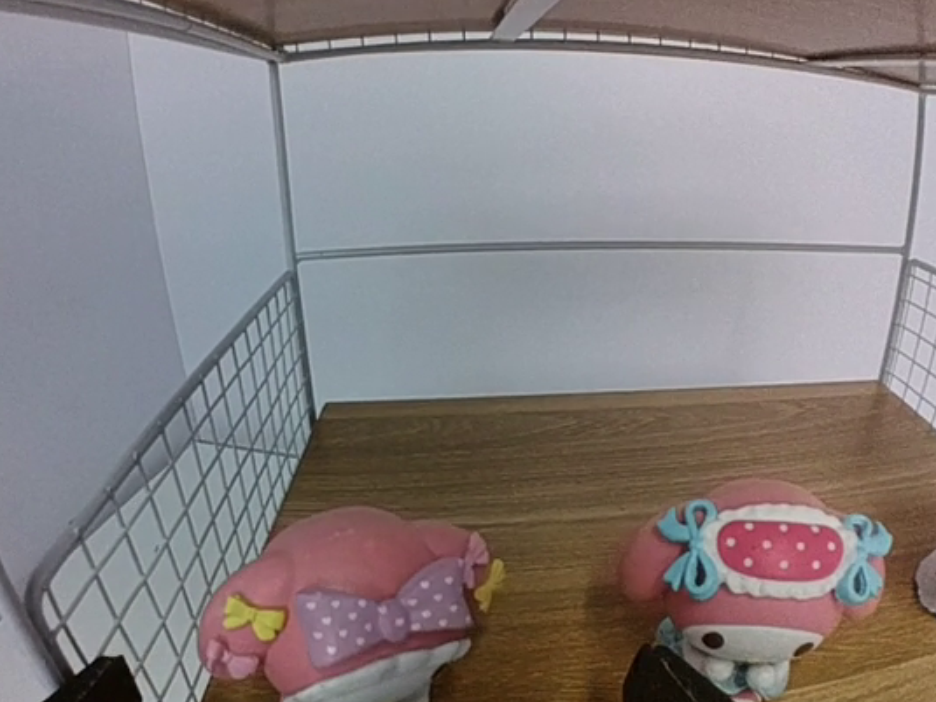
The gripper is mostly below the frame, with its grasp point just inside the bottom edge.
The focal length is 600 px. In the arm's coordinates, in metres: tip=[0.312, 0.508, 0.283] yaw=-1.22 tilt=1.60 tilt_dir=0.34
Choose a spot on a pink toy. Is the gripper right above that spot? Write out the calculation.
Pink toy: pixel (350, 608)
Where the gripper would land: (379, 696)
Gap right in the picture ≈ -0.003 m
Gap up in the picture ≈ 0.007 m
Picture right, in the arm's axes = (cos(yaw), sin(yaw)) = (cos(-1.22), sin(-1.22)) = (0.344, -0.939)
Picture up, in the arm's axes = (-sin(yaw), cos(yaw)) = (0.939, 0.344)
Move = gap right × picture right + gap up × picture up = -0.003 × (0.344, -0.939) + 0.007 × (0.939, 0.344) = (0.006, 0.005) m
New position = tip + move = (0.312, 0.508) + (0.006, 0.005) = (0.318, 0.513) m
Length of the move = √(0.006² + 0.005²) = 0.008 m
Lined up (within 0.02 m)? 0.008 < 0.02, so yes
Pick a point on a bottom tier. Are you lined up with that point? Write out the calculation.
Bottom tier: pixel (553, 477)
Where the gripper would land: (379, 696)
Gap right in the picture ≈ 0.060 m
Gap up in the picture ≈ 0.111 m
Picture right, in the arm's axes = (cos(yaw), sin(yaw)) = (cos(-1.22), sin(-1.22)) = (0.344, -0.939)
Picture up, in the arm's axes = (-sin(yaw), cos(yaw)) = (0.939, 0.344)
Move = gap right × picture right + gap up × picture up = 0.060 × (0.344, -0.939) + 0.111 × (0.939, 0.344) = (0.125, -0.018) m
New position = tip + move = (0.312, 0.508) + (0.125, -0.018) = (0.437, 0.490) m
Length of the move = √(0.125² + (-0.018)²) = 0.126 m
Lined up (within 0.02 m)? 0.126 ≥ 0.02, so no
